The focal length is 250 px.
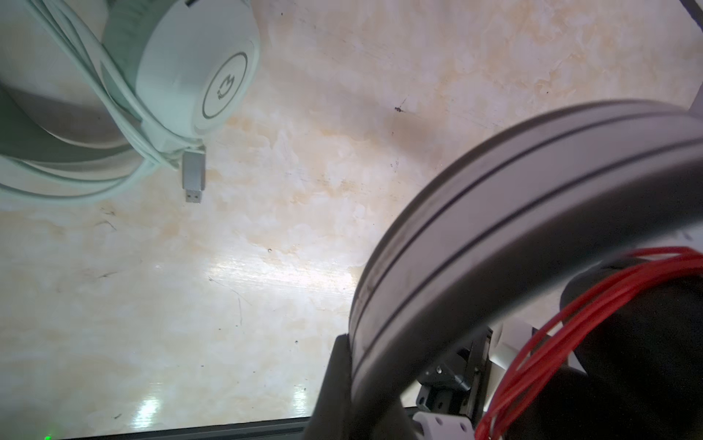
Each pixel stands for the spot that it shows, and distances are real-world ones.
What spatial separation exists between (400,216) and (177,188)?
9.55 inches

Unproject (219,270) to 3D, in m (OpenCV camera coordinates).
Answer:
(-0.145, 0.061, 0.262)

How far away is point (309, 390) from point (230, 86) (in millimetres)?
361

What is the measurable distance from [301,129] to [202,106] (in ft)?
0.341

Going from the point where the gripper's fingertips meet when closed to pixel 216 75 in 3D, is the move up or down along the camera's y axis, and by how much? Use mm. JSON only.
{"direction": "up", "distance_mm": 128}

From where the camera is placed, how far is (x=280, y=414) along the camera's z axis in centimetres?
33.8

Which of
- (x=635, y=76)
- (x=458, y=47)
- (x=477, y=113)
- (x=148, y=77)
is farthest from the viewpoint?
(x=635, y=76)

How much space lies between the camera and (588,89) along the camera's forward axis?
0.363m

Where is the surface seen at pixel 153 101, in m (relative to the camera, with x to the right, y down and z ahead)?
(-0.116, -0.057, 0.140)

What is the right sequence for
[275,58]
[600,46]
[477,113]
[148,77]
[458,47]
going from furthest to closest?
[600,46] > [477,113] > [458,47] > [275,58] > [148,77]

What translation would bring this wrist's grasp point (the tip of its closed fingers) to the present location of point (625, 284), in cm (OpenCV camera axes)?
(12.4, -1.8, 1.8)

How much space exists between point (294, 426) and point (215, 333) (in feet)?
0.617

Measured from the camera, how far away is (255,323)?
291mm

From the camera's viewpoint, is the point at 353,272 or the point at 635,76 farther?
the point at 635,76

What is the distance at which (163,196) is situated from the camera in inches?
9.01

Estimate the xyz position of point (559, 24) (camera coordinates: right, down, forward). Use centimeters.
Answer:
(26.4, -22.3, 31.8)

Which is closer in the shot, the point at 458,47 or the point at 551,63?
the point at 458,47

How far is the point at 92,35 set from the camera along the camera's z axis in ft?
0.399

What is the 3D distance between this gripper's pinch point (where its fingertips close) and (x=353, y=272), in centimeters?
22.3

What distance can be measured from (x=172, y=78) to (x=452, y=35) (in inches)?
10.94

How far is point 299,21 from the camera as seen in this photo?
8.95 inches

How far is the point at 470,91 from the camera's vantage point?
0.990 ft

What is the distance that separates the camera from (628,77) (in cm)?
38.2

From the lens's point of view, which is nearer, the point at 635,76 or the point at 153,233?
the point at 153,233

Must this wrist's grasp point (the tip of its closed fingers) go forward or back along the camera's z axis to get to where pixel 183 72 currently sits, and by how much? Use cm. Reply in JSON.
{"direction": "forward", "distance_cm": 4.1}

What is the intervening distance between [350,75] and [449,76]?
0.122 meters

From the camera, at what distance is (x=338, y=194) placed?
0.282 metres
